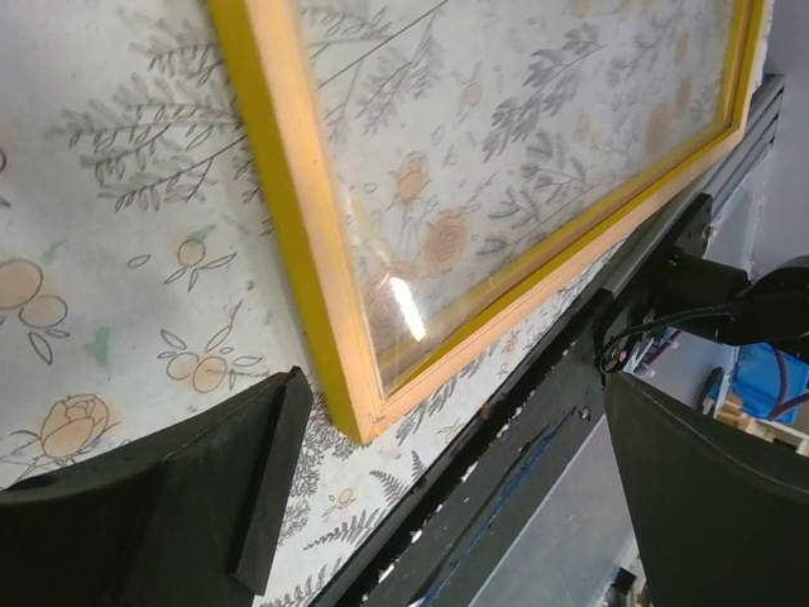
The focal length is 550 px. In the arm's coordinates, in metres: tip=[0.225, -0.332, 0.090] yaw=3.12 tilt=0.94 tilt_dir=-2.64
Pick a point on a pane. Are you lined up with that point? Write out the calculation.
Pane: at (506, 104)
Going straight down, the gripper lands at: (319, 314)
Offset right in the image: about 0.120 m
Offset up in the image: about 0.058 m
Image right, in the arm's axes = (cos(yaw), sin(yaw)) = (cos(3.12), sin(3.12)) = (-1.000, 0.022)
Image up, in the arm's axes = (-sin(yaw), cos(yaw)) = (-0.022, -1.000)
Move = offset right * image right + offset up * image up = 0.120 * (-1.000, 0.022) + 0.058 * (-0.022, -1.000) = (-0.121, -0.055) m
New position = tip + move = (0.225, -0.332) + (-0.121, -0.055) = (0.104, -0.387) m
Distance to move = sqrt((-0.121)^2 + (-0.055)^2) = 0.133 m
Lined up (within 0.02 m)? 0.133 >= 0.02, so no
